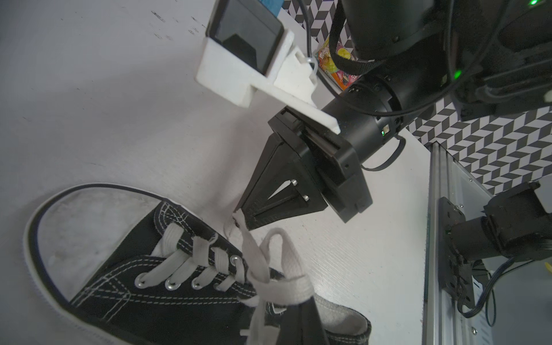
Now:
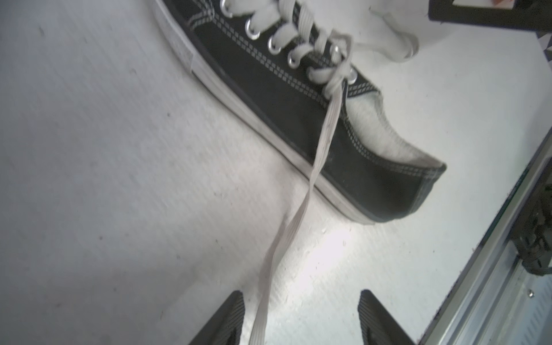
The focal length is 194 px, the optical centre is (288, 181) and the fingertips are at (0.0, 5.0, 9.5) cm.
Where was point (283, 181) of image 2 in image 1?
out of view
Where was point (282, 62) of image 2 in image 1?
[210, 292]
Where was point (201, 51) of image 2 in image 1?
[122, 336]
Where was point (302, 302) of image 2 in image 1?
out of view
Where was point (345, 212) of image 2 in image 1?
out of view
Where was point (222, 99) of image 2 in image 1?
out of view
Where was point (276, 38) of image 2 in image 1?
[198, 279]
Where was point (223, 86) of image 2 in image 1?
out of view
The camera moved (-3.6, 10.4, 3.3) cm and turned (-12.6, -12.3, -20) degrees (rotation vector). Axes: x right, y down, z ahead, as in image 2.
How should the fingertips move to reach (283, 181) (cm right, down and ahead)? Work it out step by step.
In image 1: out of view, so can't triangulate
Depth ≈ 15.9 cm
Right of the camera = (x − centre x) × depth / focal length = (283 − 288) × 15.9 / 194 = -0.4 cm
Down from the camera = (y − centre y) × depth / focal length = (181 − 181) × 15.9 / 194 = 0.0 cm
Offset = (right, down, depth) − fingertips = (-0.4, 0.0, 15.9) − (0.0, 5.0, 9.5) = (-0.4, -5.0, 6.4) cm
Between the fingers? no
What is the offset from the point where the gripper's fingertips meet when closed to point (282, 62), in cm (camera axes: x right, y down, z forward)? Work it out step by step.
In image 1: (210, 292)
Lens distortion: small, but non-square pixels can throw off triangulation
Depth ≈ 13.4 cm
Right of the camera ≈ -0.4 cm
Down from the camera ≈ -7.8 cm
Offset = (right, down, depth) − fingertips = (-0.4, -7.8, 13.4) − (0.0, 5.0, 9.5) = (-0.4, -12.8, 3.9) cm
Between the fingers? no
